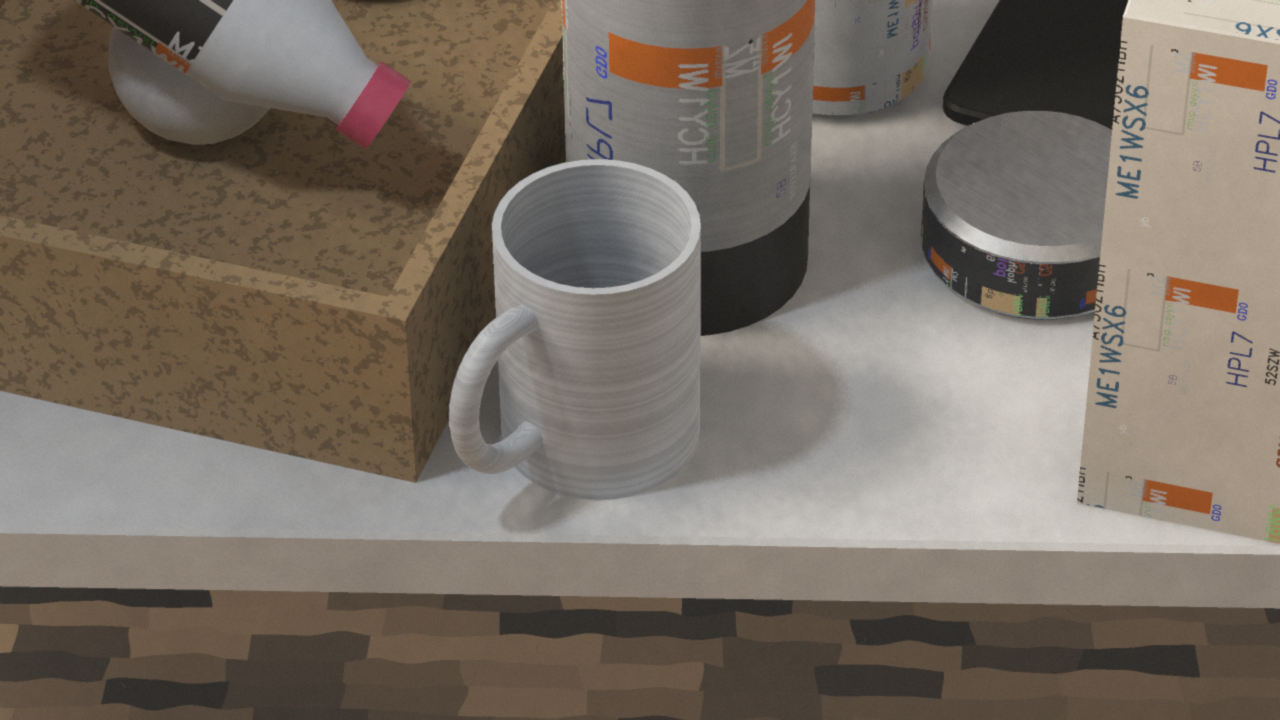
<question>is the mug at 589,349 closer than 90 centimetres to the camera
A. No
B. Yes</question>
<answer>A.</answer>
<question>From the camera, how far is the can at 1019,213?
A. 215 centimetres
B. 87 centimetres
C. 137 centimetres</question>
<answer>C.</answer>
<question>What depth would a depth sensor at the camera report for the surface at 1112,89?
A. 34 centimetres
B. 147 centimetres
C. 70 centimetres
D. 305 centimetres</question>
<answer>B.</answer>
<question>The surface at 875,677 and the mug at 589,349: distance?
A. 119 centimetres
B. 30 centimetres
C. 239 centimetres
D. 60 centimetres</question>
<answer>A.</answer>
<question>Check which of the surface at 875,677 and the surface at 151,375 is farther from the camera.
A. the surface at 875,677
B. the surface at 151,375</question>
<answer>A.</answer>
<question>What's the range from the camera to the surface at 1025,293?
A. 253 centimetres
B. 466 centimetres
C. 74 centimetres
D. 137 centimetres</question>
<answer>D.</answer>
